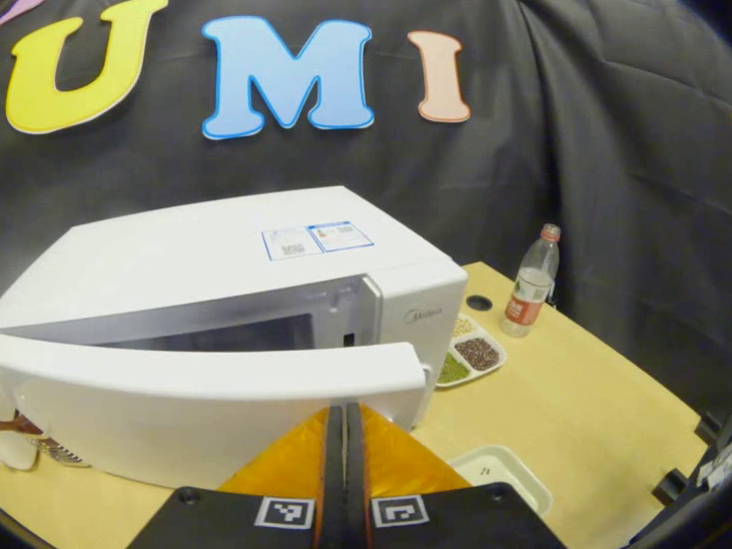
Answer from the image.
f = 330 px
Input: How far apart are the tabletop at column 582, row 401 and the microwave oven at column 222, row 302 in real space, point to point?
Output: Roughly 54.3 cm.
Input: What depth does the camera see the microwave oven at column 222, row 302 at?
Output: Roughly 19.3 cm.
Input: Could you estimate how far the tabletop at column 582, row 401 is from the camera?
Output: Roughly 40.0 cm.
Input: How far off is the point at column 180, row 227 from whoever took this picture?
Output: Roughly 30.8 cm.
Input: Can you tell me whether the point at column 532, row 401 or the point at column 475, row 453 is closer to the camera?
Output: The point at column 475, row 453.
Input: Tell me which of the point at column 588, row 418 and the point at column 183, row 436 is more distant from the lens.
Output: The point at column 588, row 418.
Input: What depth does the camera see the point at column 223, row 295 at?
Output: Roughly 19.4 cm.
